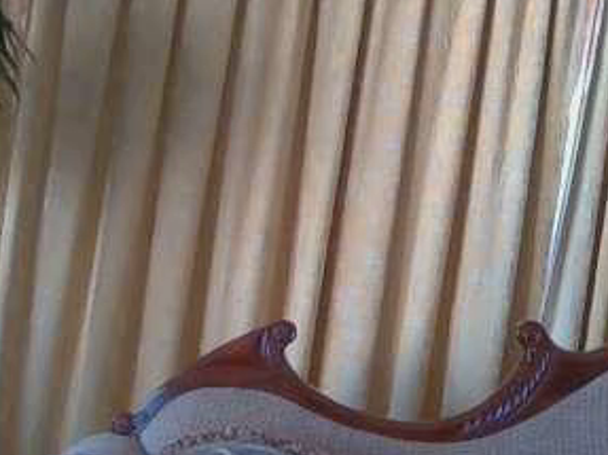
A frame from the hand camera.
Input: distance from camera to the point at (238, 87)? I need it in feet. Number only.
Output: 8.0
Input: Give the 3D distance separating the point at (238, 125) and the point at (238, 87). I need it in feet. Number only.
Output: 0.4
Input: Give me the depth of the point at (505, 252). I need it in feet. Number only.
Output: 7.7
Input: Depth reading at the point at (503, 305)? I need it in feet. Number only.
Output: 7.7
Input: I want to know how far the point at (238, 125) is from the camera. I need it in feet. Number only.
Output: 8.0
